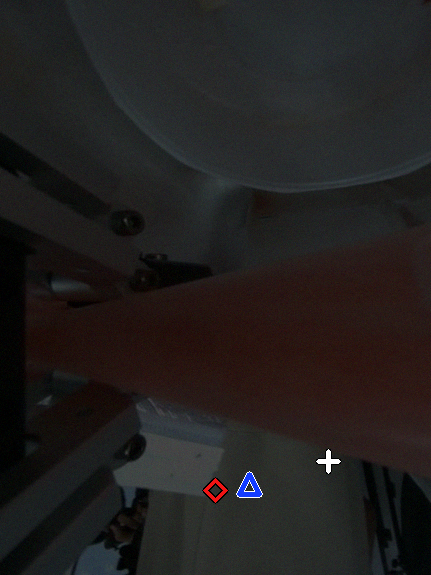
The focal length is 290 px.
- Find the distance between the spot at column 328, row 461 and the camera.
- about 516 millimetres
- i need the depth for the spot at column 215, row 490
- about 488 millimetres
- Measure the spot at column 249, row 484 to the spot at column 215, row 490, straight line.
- about 44 millimetres
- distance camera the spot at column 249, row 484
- about 488 millimetres
